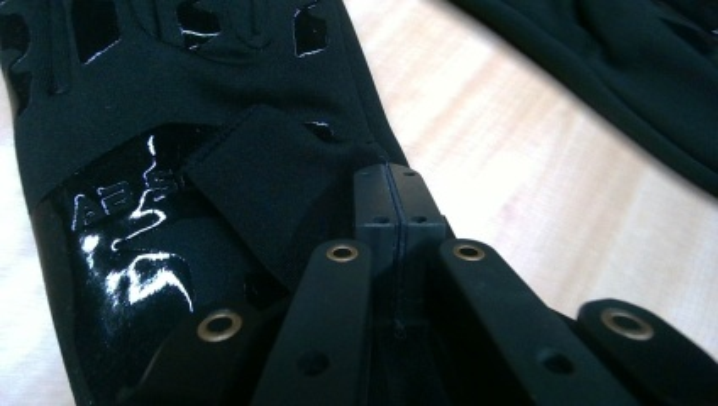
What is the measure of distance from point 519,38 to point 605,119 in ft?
0.161

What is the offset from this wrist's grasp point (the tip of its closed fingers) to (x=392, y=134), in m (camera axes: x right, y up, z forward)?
(0.001, 0.024, 0.005)

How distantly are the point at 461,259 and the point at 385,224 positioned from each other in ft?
0.059

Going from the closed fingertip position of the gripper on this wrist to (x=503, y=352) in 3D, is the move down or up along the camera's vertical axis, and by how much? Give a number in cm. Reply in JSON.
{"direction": "down", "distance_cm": 1.9}

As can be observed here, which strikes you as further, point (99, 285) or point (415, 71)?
point (415, 71)

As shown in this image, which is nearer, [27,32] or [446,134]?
[27,32]

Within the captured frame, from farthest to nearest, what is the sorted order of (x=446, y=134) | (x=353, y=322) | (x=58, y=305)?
(x=446, y=134) > (x=58, y=305) > (x=353, y=322)

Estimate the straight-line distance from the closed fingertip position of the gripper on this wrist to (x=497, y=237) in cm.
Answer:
3.9

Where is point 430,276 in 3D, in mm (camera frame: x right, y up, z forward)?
(16, -16, 82)

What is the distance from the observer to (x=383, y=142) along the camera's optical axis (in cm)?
10.9

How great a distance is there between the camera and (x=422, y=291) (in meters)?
0.085

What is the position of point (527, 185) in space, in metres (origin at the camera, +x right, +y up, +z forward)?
(0.060, 0.006, 0.131)

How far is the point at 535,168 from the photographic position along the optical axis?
0.134 m

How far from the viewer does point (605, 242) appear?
132 millimetres

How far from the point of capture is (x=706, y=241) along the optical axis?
143mm

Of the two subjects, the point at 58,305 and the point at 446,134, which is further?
the point at 446,134

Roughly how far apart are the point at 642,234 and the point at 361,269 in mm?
124

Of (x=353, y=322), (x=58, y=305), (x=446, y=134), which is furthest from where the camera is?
(x=446, y=134)

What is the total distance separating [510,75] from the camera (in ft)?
0.474

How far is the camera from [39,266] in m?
0.083

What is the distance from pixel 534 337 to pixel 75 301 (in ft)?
0.296

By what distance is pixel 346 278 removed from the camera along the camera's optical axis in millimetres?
69

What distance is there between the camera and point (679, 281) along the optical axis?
0.441 ft

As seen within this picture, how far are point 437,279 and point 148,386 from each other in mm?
54

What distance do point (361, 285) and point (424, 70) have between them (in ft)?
0.316

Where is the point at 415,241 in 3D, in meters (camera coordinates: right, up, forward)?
(0.013, -0.008, 0.082)

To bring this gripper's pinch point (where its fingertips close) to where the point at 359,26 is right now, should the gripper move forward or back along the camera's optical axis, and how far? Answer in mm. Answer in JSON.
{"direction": "forward", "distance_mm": 23}
